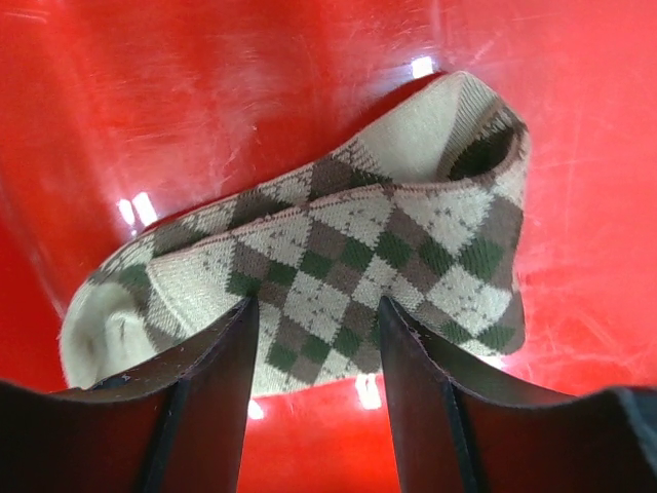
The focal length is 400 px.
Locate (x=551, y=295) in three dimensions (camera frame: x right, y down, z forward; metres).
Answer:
(0.088, 0.018, 0.158)

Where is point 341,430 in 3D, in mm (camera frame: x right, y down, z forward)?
(6, 85, 189)

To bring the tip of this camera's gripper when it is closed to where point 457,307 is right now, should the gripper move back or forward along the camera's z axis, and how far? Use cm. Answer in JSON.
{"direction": "back", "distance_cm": 2.2}

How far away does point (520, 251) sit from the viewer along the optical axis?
150 millimetres

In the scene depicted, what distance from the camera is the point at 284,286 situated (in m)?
0.139

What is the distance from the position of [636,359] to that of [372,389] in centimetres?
11.4

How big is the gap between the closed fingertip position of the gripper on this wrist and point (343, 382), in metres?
0.048

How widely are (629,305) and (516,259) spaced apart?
5.4 cm

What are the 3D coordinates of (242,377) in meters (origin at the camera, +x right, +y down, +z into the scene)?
(-0.024, 0.036, 0.114)

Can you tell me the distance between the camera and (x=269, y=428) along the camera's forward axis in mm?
189

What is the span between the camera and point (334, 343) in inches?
5.78

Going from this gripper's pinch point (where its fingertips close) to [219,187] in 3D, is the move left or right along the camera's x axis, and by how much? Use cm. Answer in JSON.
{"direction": "left", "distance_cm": 3.5}

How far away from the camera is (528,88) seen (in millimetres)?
127

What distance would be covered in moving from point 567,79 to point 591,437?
0.126 metres

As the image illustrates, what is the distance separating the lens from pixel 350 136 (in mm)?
134

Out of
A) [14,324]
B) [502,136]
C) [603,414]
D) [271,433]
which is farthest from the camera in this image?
[271,433]

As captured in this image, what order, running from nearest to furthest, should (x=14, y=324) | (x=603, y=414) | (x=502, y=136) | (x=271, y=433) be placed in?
(x=603, y=414)
(x=502, y=136)
(x=14, y=324)
(x=271, y=433)

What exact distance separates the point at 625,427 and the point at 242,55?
129 mm

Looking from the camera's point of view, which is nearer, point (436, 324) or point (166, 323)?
point (436, 324)

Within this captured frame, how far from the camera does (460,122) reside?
0.124 meters

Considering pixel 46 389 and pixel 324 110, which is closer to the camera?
pixel 324 110

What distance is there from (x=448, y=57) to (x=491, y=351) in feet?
0.311

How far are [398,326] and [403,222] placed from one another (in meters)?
0.031

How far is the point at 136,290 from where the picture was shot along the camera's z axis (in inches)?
5.92

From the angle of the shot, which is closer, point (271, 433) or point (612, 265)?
point (612, 265)

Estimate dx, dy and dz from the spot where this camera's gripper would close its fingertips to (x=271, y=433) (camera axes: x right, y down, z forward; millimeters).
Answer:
(-23, 67, 41)

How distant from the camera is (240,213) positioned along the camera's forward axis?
0.139 metres
